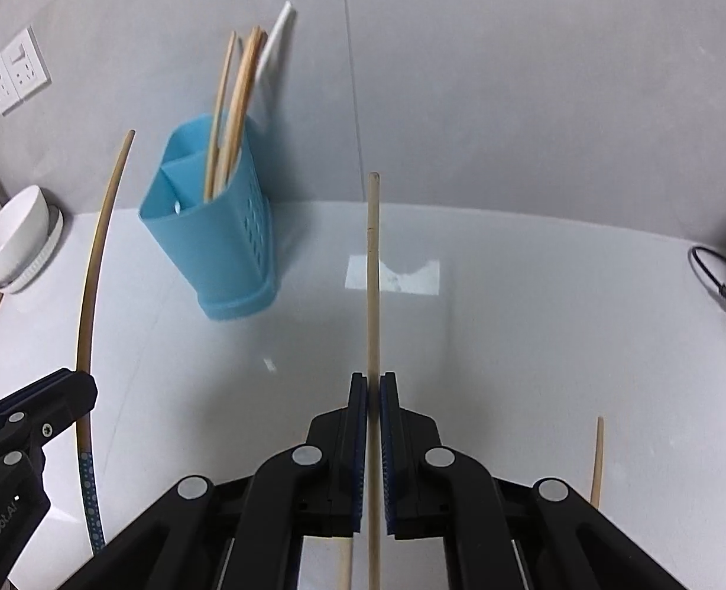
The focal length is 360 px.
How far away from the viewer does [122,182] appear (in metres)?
0.41

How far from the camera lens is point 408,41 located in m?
0.24

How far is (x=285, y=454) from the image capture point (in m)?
0.08

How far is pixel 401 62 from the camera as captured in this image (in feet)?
0.84

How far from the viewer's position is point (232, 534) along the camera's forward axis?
6.6 cm

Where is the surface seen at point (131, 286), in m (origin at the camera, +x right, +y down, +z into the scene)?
(-0.272, -0.010, 0.365)

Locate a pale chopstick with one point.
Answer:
(373, 289)

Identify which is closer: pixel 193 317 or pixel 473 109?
pixel 473 109

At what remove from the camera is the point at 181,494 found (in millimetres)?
63

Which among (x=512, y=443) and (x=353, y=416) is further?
(x=512, y=443)

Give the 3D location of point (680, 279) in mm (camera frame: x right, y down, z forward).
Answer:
(374, -19, 308)

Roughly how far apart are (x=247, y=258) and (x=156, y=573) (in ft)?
0.87

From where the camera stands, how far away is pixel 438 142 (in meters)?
0.32

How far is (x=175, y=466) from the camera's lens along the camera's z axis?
0.821 feet

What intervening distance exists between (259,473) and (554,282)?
334mm

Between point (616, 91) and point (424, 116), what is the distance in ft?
0.60

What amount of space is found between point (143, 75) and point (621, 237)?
0.56 m
